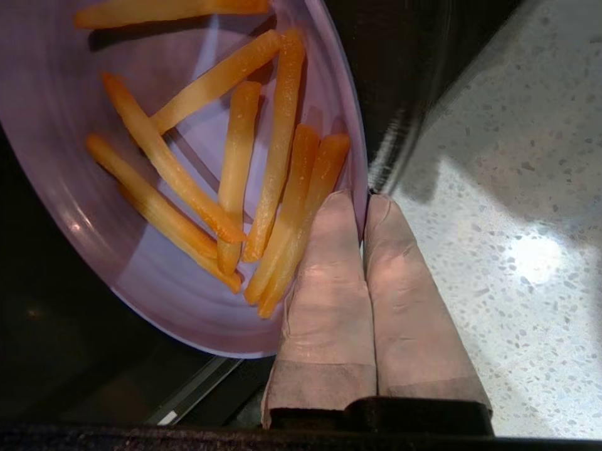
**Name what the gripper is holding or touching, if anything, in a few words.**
the rim of a purple plate

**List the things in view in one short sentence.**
A purple plate, several orange fry-like sticks, two pale gripper fingers, a dark surface and a white speckled surface are in view.

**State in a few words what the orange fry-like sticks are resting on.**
on a purple plate

**What distance is there between pixel <60, 173> and the plate at <104, 187>? Tell me briefly.**
Approximately 19 mm.

